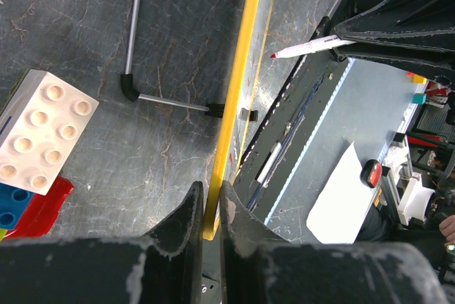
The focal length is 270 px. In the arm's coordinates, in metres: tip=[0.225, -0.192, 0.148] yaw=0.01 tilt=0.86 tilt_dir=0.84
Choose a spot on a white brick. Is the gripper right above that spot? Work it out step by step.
White brick: pixel (55, 109)
Spot straight below the gripper: (118, 138)
Error right in the image ≈ -0.060 m
Error up in the image ≈ 0.042 m
Image right, in the arm's axes = (cos(yaw), sin(yaw)) = (cos(0.01), sin(0.01)) = (1.000, 0.010)
Image up, in the arm's axes = (-sin(yaw), cos(yaw)) = (-0.010, 1.000)
Move = error right * image right + error up * image up = -0.060 * (1.000, 0.010) + 0.042 * (-0.010, 1.000) = (-0.060, 0.041) m
Goal = tip + move = (0.225, -0.192) + (-0.060, 0.041) = (0.165, -0.151) m
Length of the move = sqrt((-0.060)^2 + 0.041^2) = 0.073 m
Lined up (within 0.02 m)? 0.073 >= 0.02, so no
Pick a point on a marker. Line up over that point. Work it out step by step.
Marker: pixel (328, 42)
Spot straight below the gripper: (118, 138)
Error right in the image ≈ 0.131 m
Error up in the image ≈ 0.082 m
Image right, in the arm's axes = (cos(yaw), sin(yaw)) = (cos(0.01), sin(0.01)) = (1.000, 0.010)
Image up, in the arm's axes = (-sin(yaw), cos(yaw)) = (-0.010, 1.000)
Move = error right * image right + error up * image up = 0.131 * (1.000, 0.010) + 0.082 * (-0.010, 1.000) = (0.130, 0.083) m
Goal = tip + move = (0.225, -0.192) + (0.130, 0.083) = (0.355, -0.109) m
Length of the move = sqrt(0.130^2 + 0.083^2) = 0.154 m
Lined up already (within 0.02 m)? 0.154 >= 0.02, so no
